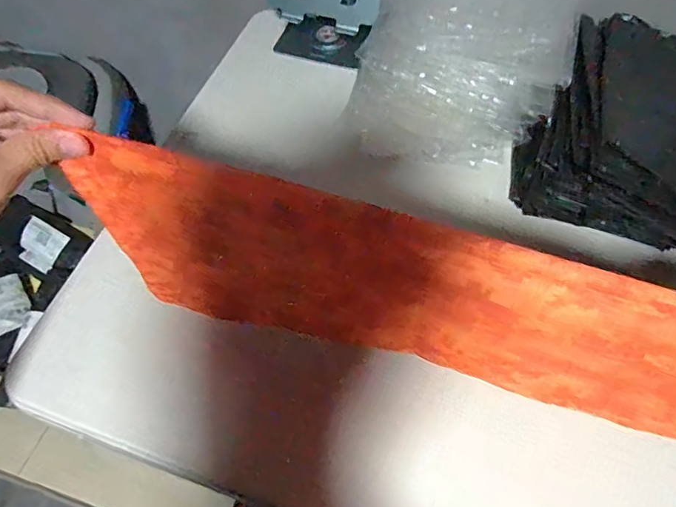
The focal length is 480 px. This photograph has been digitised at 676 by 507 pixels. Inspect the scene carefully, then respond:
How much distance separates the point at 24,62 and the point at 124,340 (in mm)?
788

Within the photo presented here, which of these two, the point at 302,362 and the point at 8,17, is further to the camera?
the point at 8,17

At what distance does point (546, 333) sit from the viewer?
0.893ft

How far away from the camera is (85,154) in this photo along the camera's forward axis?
303 mm

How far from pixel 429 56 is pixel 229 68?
278 millimetres

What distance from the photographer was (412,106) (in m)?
0.53

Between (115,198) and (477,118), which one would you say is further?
(477,118)

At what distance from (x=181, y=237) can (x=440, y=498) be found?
11.35 inches

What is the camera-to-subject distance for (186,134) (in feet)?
1.92

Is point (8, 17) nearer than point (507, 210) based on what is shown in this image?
No

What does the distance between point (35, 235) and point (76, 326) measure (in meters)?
0.79

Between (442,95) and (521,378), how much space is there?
1.040 ft

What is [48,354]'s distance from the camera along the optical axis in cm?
45.2

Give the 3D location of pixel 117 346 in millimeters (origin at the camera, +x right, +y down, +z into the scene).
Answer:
(-203, 85, 456)

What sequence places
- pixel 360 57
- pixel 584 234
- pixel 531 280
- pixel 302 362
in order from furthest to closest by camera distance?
pixel 360 57, pixel 584 234, pixel 302 362, pixel 531 280

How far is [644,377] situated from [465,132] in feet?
1.08

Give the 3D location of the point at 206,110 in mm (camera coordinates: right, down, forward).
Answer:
(-162, -177, 593)

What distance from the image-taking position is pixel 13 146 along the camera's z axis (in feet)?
0.92

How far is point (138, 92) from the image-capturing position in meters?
1.05

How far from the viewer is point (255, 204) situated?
28.5cm

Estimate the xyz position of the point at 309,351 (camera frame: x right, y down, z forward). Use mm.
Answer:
(-26, 88, 442)

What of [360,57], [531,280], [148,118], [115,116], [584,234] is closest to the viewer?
[531,280]

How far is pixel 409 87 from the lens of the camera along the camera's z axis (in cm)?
52.4
